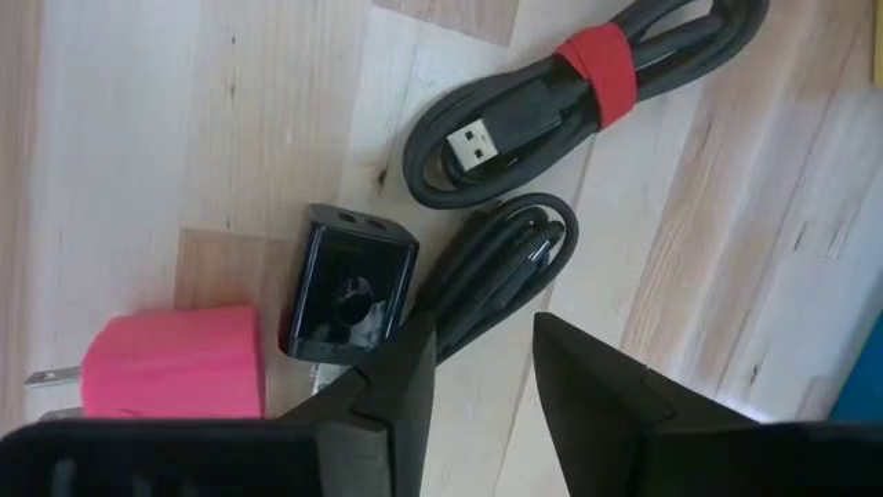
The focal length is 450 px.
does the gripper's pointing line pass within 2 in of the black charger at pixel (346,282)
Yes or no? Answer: yes
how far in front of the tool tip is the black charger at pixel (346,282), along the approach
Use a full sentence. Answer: The axial distance from the jaws to the black charger at pixel (346,282) is 0.6 in.
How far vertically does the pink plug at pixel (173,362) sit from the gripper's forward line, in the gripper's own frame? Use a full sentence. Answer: In gripper coordinates, the vertical delta from the gripper's pointing axis to the pink plug at pixel (173,362) is 0.3 in down.
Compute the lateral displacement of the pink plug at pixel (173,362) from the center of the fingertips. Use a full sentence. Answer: To line the gripper up with the pink plug at pixel (173,362), it needs to move 3.0 in left.
